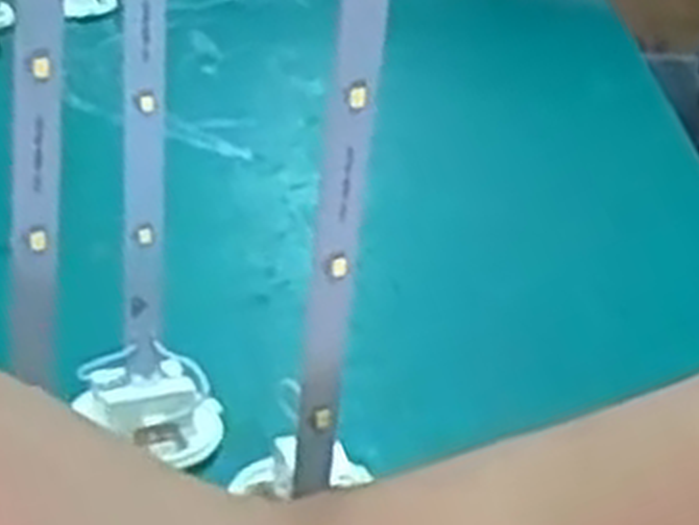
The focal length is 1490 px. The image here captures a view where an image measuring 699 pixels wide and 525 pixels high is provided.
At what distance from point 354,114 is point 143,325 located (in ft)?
0.405

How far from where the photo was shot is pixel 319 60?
0.666 metres

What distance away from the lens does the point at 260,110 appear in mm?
601

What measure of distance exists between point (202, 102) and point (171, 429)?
25.2cm

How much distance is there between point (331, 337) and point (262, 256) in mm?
200

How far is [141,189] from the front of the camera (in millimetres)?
348

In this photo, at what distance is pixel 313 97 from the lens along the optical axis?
61.9cm

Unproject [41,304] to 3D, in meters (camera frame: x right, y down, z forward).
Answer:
(-0.057, 0.008, 0.277)

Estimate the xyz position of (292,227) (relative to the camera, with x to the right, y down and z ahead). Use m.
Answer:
(-0.019, -0.012, 0.499)

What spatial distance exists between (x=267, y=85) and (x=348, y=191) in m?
0.371

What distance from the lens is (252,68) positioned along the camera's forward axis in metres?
0.646

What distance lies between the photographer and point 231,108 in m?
0.599

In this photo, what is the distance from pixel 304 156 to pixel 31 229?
28.4 centimetres

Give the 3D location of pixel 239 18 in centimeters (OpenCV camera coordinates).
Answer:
(-5.2, -11.5, 70.6)

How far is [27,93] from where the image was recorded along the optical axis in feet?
0.844

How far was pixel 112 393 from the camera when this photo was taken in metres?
0.365

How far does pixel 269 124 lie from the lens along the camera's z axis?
0.585 metres
